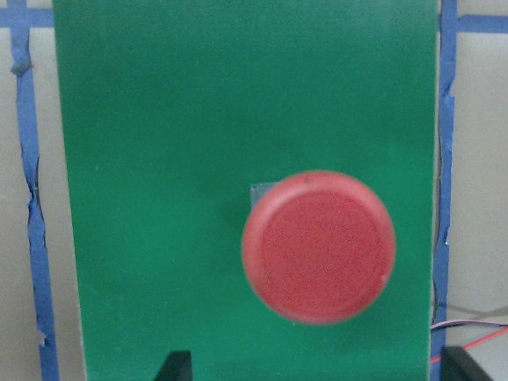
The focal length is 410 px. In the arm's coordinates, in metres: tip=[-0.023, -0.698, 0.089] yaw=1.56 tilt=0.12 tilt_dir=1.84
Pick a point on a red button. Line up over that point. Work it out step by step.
Red button: at (319, 245)
Spot straight below the gripper: (305, 340)
Gap right in the image ≈ 0.000 m
Gap up in the image ≈ 0.047 m
Image right, in the arm's axes = (cos(yaw), sin(yaw)) = (cos(1.56), sin(1.56)) = (0.011, 1.000)
Image up, in the arm's axes = (-sin(yaw), cos(yaw)) = (-1.000, 0.011)
Move = gap right × image right + gap up × image up = 0.000 × (0.011, 1.000) + 0.047 × (-1.000, 0.011) = (-0.047, 0.001) m
New position = tip + move = (-0.023, -0.698) + (-0.047, 0.001) = (-0.070, -0.697) m
Distance to move = √((-0.047)² + 0.001²) = 0.047 m
Lined up before moving (within 0.02 m)? 0.047 ≥ 0.02, so no
